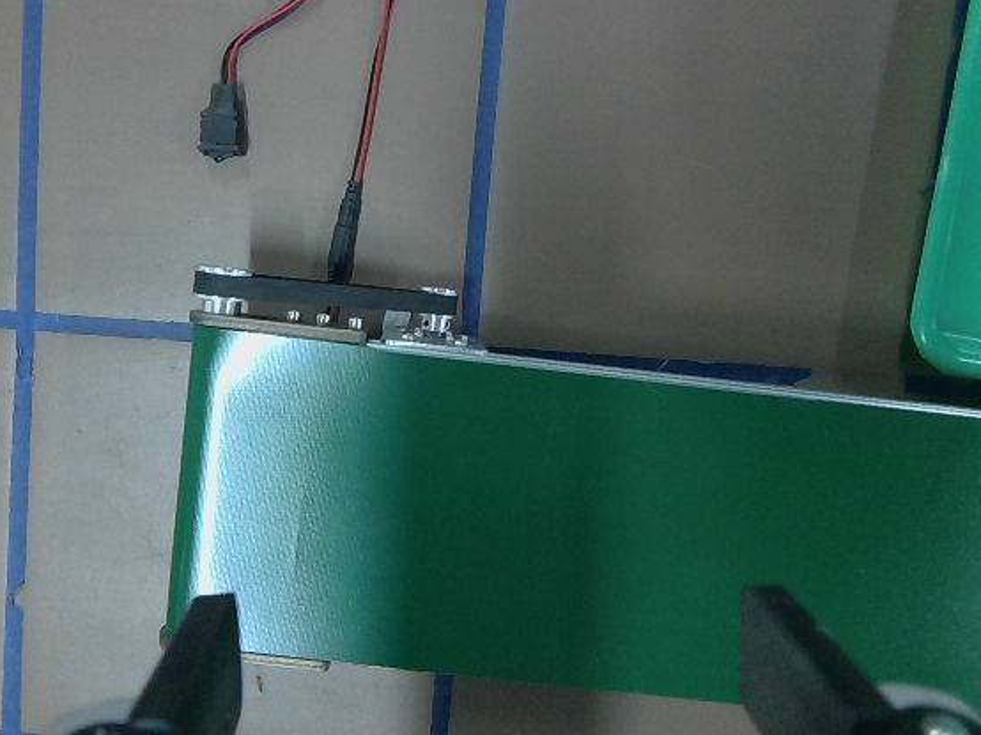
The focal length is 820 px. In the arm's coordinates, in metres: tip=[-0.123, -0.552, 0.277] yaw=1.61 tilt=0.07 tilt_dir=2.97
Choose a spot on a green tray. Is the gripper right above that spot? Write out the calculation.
Green tray: pixel (948, 300)
Going straight down, the gripper lands at: (444, 418)
Error right in the picture ≈ 0.269 m
Error up in the picture ≈ 0.045 m
Picture right, in the arm's axes = (cos(yaw), sin(yaw)) = (cos(1.61), sin(1.61)) = (-0.039, 0.999)
Picture up, in the arm's axes = (-sin(yaw), cos(yaw)) = (-0.999, -0.039)
Move = error right × picture right + error up × picture up = 0.269 × (-0.039, 0.999) + 0.045 × (-0.999, -0.039) = (-0.055, 0.267) m
New position = tip + move = (-0.123, -0.552) + (-0.055, 0.267) = (-0.178, -0.285) m
Length of the move = √((-0.055)² + 0.267²) = 0.273 m
Lined up (within 0.02 m)? 0.273 ≥ 0.02, so no
